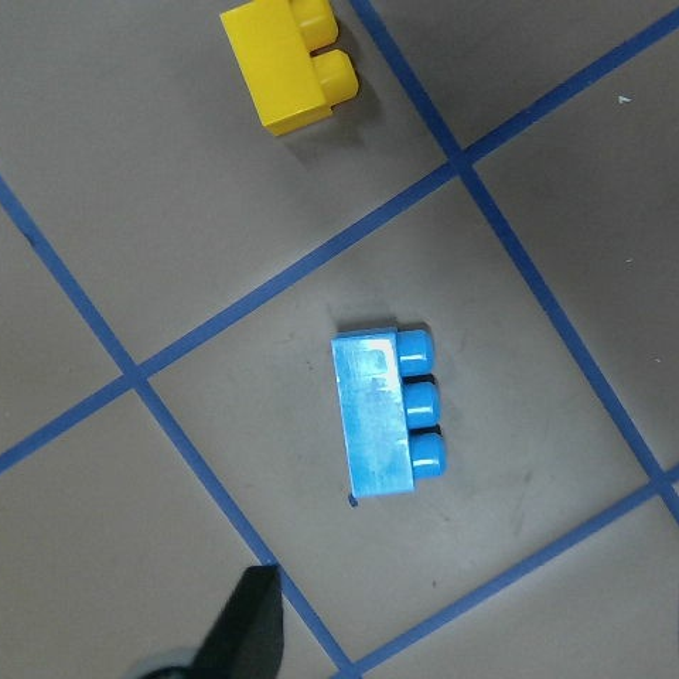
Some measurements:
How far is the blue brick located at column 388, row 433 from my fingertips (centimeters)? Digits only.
22.4
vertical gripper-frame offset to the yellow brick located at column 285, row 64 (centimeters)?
up: 18.4
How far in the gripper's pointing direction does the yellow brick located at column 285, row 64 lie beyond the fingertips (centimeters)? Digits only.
21.4
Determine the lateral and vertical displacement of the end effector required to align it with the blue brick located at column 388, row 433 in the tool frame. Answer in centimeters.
left: 4.1, down: 2.0
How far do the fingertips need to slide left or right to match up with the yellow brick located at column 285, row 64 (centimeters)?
left: 9.5
